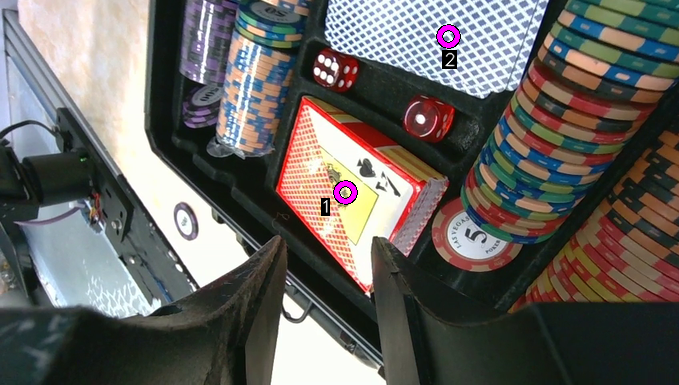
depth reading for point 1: 17.8 cm
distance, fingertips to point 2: 9.8 cm
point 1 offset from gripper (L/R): right by 0.7 cm
